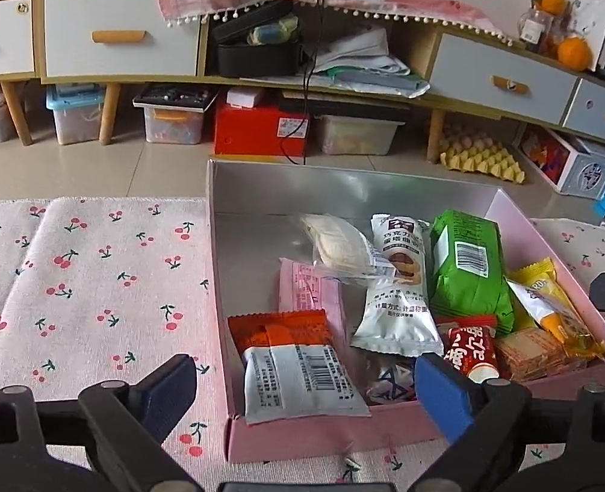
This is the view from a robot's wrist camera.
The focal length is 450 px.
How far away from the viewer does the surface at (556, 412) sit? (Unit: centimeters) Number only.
8.4
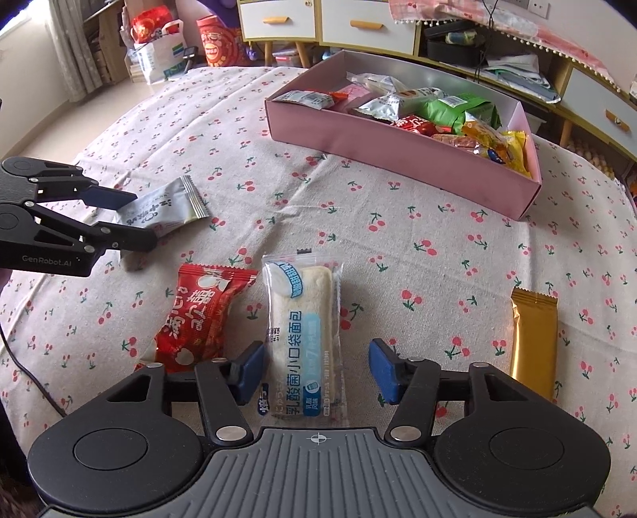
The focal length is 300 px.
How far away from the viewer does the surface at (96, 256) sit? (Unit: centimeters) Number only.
14.0
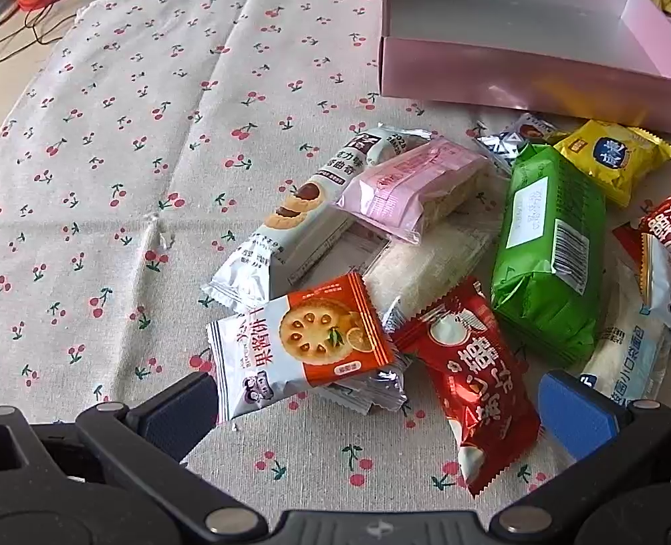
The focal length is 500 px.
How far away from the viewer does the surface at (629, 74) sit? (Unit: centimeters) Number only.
25.8
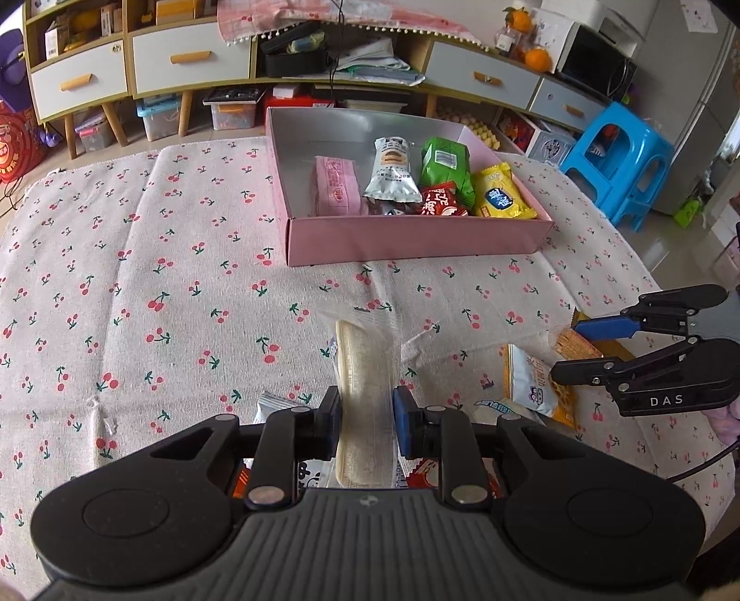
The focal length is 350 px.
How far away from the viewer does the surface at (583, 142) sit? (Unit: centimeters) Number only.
107.5
